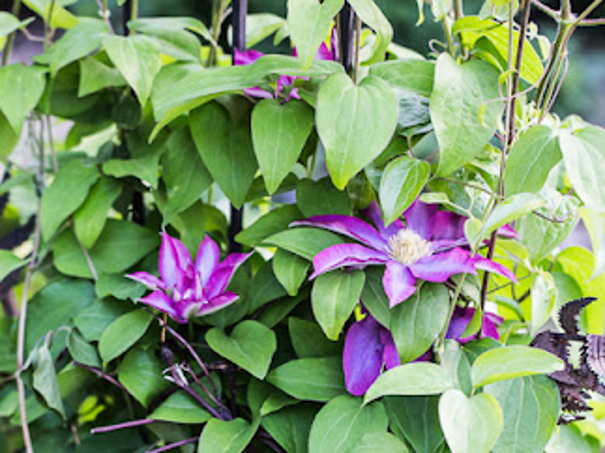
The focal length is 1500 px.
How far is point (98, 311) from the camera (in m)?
1.155
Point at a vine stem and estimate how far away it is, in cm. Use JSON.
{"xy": [27, 429], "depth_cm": 117.9}
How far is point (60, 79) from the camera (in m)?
1.179
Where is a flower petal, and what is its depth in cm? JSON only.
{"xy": [347, 229], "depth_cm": 103.2}
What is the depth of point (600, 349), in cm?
102.5
